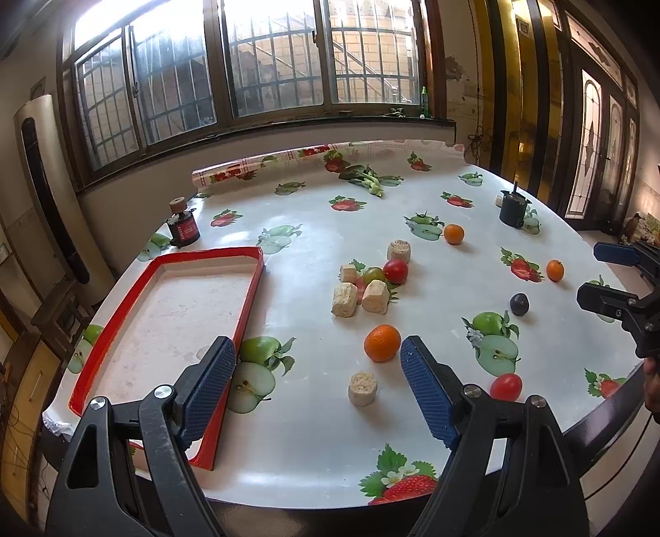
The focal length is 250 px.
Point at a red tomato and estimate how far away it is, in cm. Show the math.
Position in the image: (395, 269)
Endpoints: (387, 261), (405, 279)
Size in pixels = √((405 - 387)² + (279 - 261)²) = 25 px
True size ≈ 3.2 cm
Depth = focal length · true size / size in pixels = 250 · 3.2 / 25 = 32.0 cm
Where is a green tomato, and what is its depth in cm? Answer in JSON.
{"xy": [489, 321], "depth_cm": 24.9}
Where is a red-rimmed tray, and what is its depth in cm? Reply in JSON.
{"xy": [168, 267], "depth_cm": 39.1}
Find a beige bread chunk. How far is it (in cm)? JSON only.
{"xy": [363, 385], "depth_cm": 19.1}
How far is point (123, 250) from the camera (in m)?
1.651
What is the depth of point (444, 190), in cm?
56.5
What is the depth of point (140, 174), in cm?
132.2
